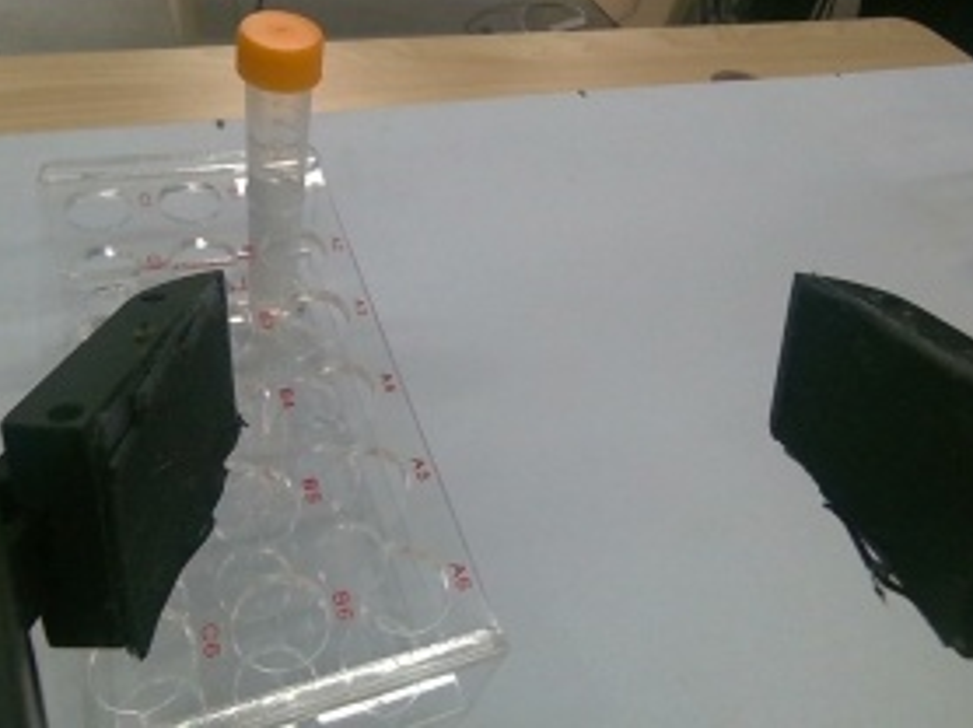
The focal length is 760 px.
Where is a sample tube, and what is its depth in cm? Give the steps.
Pixel: (281, 36)
Edges: (281, 12), (281, 309)
Apparent size = 309 - 12 = 297 px
Actual size: about 7.3 cm
Distance from the camera = focal length * actual size / apparent size = 760 * 7.3 / 297 = 18.7 cm
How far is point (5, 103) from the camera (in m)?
0.373
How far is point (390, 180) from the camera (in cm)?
34.4
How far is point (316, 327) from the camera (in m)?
0.188
